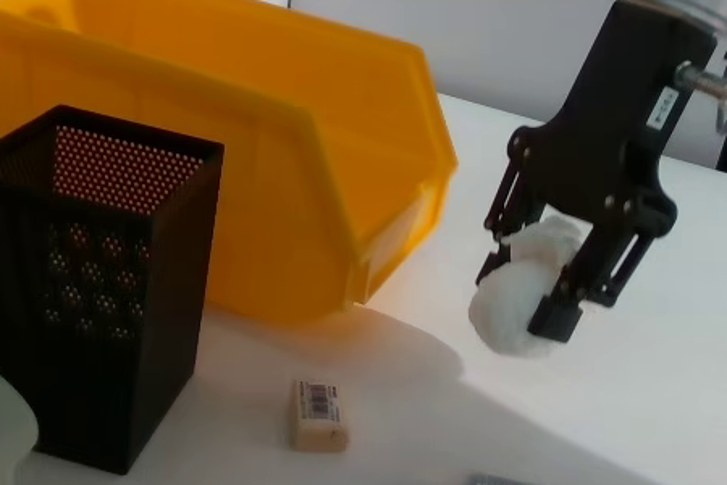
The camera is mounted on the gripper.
width across the tan eraser near (317, 414): 2.2 centimeters.
distance from camera to the tan eraser near (317, 414): 40.3 centimeters.
camera depth of the trash can near (86, 209): 33.4 centimeters.
